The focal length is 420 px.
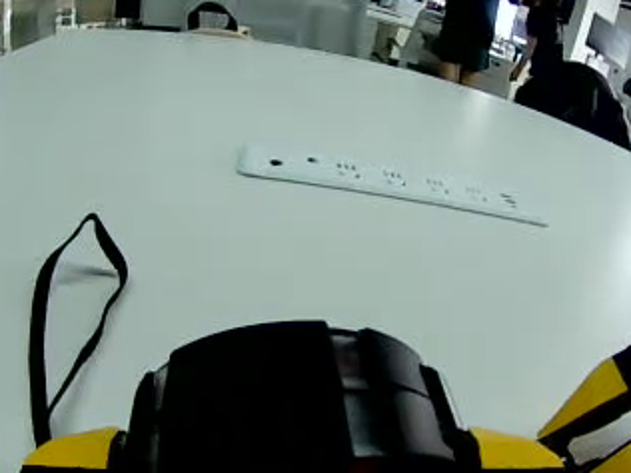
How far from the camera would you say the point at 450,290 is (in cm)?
25.2

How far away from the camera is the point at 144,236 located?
9.12 inches

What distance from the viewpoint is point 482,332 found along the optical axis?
0.225 meters

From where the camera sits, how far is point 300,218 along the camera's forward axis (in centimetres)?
28.2

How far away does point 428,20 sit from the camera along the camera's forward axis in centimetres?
273.5

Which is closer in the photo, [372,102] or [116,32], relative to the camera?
[372,102]

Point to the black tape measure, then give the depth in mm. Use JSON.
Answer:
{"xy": [288, 408], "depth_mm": 76}

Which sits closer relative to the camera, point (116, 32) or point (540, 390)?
point (540, 390)

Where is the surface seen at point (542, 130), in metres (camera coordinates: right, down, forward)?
(0.461, -0.216, 0.748)

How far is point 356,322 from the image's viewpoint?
0.212m

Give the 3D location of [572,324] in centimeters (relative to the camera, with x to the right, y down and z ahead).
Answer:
(17.9, 6.0, 24.9)

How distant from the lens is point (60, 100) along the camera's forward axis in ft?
1.245

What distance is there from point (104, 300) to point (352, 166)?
0.803ft

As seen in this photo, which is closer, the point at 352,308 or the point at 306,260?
the point at 352,308

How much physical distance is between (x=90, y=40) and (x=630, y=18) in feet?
23.251

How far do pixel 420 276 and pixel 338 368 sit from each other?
0.602ft

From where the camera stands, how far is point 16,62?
0.485 meters

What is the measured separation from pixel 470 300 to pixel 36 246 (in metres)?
0.261
